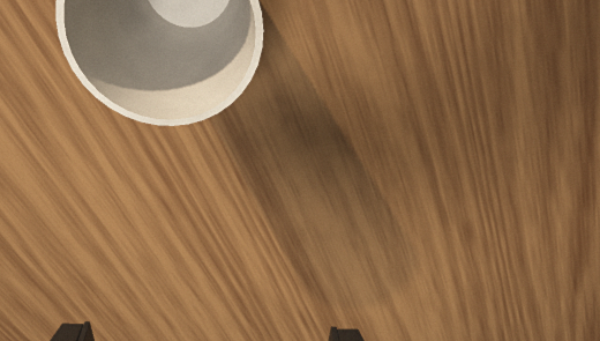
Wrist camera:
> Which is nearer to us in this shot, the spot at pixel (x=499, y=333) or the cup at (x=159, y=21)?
The cup at (x=159, y=21).
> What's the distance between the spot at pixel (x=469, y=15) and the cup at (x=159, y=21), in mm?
182 millimetres.
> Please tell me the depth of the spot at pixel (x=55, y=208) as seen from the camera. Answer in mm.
342 millimetres.
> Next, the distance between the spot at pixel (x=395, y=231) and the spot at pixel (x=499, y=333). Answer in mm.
165 millimetres.
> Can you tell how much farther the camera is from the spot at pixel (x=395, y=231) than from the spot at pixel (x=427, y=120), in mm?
51 millimetres.
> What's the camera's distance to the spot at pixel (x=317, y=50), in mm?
297 millimetres.
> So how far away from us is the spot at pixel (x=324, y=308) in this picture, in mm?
422 millimetres.
